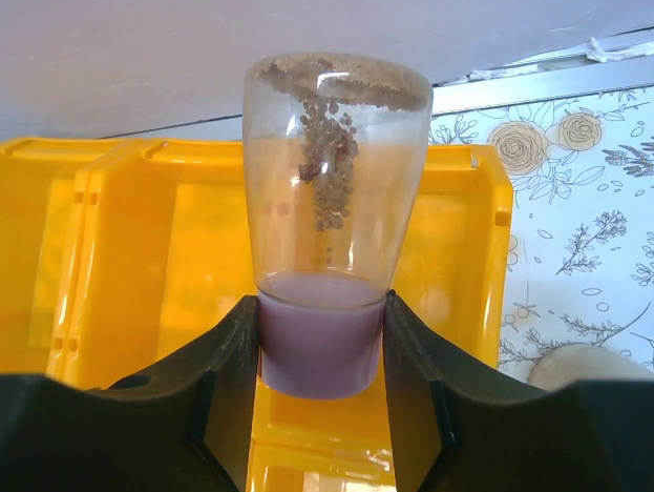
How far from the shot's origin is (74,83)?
0.29 metres

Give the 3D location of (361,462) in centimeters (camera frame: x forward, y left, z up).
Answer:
(20.1, -1.7, -10.6)

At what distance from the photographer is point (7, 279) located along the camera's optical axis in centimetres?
32.2

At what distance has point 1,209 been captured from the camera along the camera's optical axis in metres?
0.32

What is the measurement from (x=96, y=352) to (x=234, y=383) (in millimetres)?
203

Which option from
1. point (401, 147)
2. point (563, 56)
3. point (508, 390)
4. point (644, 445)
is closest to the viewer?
point (644, 445)

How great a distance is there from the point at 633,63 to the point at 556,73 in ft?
0.15

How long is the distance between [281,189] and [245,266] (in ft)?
0.63

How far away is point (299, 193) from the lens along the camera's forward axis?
0.392ft

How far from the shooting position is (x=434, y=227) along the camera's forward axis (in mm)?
282

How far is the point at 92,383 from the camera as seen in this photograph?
0.814 feet

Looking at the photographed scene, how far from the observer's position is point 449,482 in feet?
0.22

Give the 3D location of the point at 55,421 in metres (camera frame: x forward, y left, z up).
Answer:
(0.039, 0.026, -0.017)

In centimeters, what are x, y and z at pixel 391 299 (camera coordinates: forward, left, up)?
(13.6, -2.1, -1.7)

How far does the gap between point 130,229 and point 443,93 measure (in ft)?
0.80

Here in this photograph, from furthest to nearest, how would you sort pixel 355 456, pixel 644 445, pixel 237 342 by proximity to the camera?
pixel 355 456 → pixel 237 342 → pixel 644 445

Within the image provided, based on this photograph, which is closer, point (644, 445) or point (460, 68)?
point (644, 445)

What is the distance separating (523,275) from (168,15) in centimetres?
26.9

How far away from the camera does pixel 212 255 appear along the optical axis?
31.1 cm

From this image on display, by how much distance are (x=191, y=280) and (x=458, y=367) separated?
264mm

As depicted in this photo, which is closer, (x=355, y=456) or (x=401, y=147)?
(x=401, y=147)

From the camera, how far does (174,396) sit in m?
0.06
